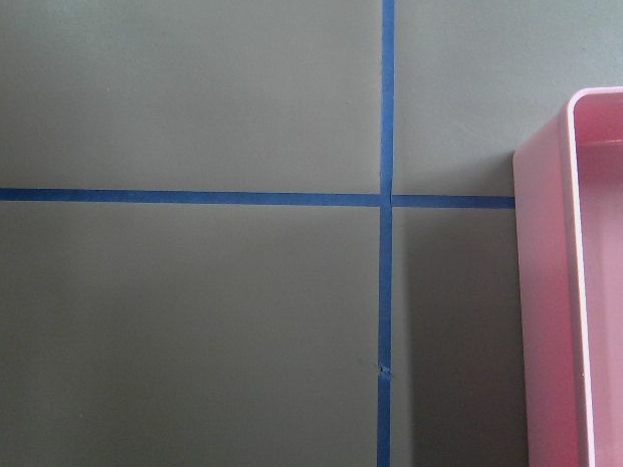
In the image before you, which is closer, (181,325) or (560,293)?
(560,293)

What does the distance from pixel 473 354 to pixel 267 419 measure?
170 mm

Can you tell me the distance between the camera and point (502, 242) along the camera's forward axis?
1.217 feet

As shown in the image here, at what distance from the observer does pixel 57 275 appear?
0.378 m

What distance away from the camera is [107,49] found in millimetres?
389

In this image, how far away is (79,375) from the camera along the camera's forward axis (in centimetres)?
37.3

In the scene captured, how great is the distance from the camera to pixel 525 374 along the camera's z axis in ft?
1.194

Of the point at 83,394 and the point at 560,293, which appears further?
the point at 83,394

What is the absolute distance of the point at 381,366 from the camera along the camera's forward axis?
0.367 m

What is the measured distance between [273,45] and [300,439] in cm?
31.8

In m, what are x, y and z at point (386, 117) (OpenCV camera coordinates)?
(0.061, -0.095, 0.380)

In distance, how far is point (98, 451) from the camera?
0.369 metres

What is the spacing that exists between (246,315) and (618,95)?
0.294 meters

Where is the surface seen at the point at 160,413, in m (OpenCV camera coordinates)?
(-0.120, 0.143, 0.369)

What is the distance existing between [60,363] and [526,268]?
37.3 centimetres

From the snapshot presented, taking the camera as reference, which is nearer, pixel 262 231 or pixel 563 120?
pixel 563 120

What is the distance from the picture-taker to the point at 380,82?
15.01 inches

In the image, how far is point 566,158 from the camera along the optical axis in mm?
278

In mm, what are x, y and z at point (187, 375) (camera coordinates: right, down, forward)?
(-99, 113, 371)

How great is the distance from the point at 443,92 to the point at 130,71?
0.258 metres

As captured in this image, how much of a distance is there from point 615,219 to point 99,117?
0.423m
